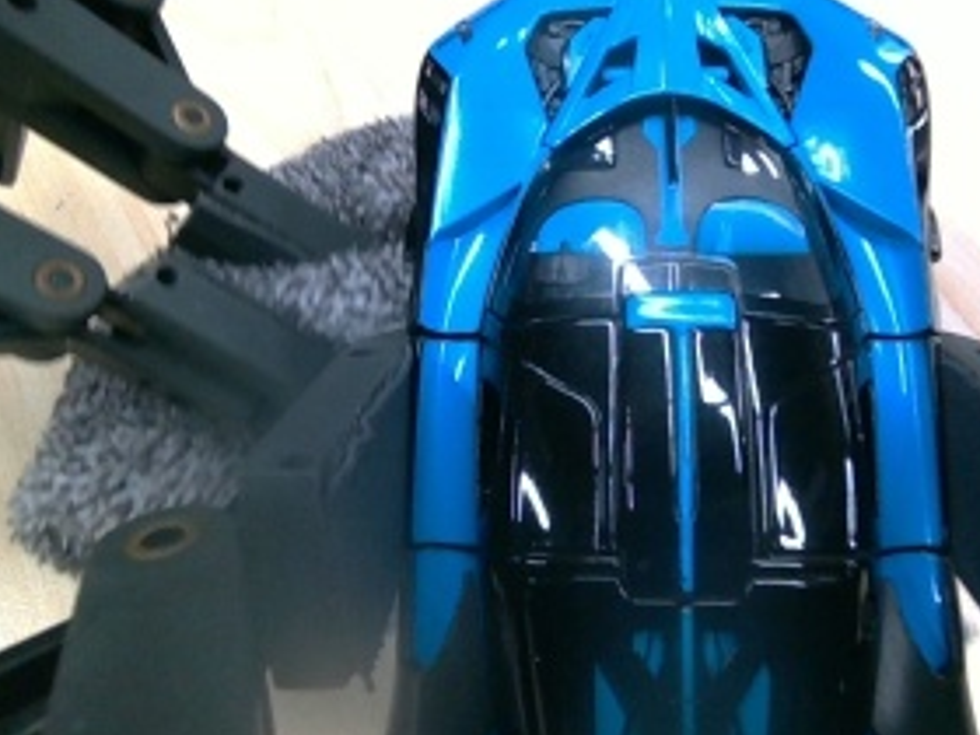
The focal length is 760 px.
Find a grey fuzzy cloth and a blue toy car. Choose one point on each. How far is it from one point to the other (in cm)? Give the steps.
Grey fuzzy cloth: pixel (138, 456), depth ≈ 10.9 cm
Blue toy car: pixel (677, 505), depth ≈ 7.1 cm
Gap across the image ≈ 7.4 cm
Depth gap = 10.9 - 7.1 = 3.8 cm
Straight-line distance = √(gap across the image² + depth gap²) = √(7.4² + 3.8²) = 8.3 cm
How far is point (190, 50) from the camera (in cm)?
24.9
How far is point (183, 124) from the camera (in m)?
0.109
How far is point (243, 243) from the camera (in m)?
0.113
